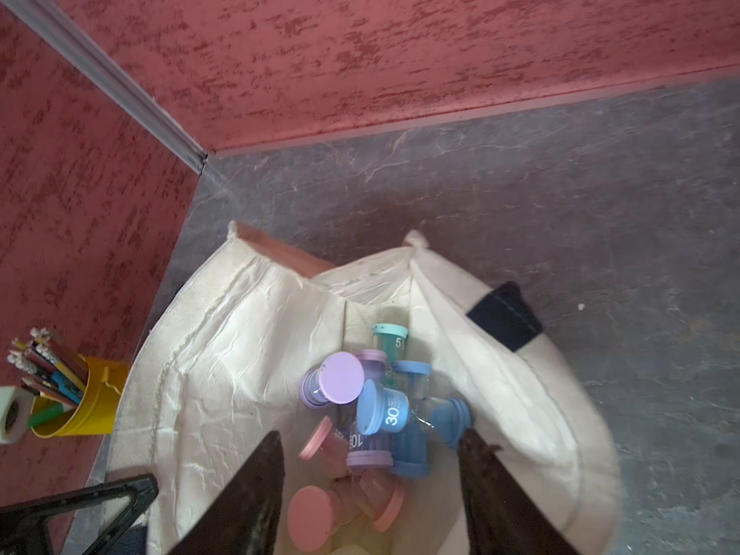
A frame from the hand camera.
- Suppose the picture is rotated 360 degrees. Which side of the gripper would the yellow pencil cup at [89, 400] then be on, left or right?
- left
- On the horizontal interval spanning the centers of the pink hourglass at [326, 512] and the yellow pencil cup at [89, 400], which end, right or left, is the yellow pencil cup at [89, 400] at?
- left
- A curtain is raised over the photo from its bottom edge. Which of the yellow pencil cup at [89, 400] or the pink hourglass at [326, 512] gets covered first?
- the pink hourglass
- If you push the cream canvas bag at [234, 387] toward the centre of the photo, on which side of it are you, left or right?
- left
